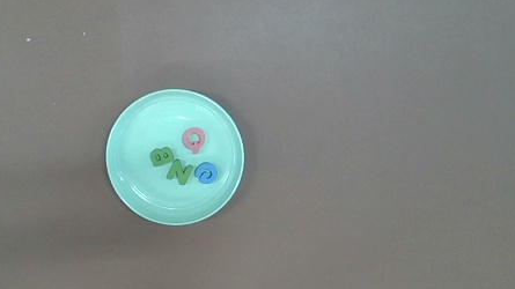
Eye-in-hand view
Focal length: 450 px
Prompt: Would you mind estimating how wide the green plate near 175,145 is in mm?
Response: 197 mm

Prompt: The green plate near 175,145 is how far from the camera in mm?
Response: 662 mm

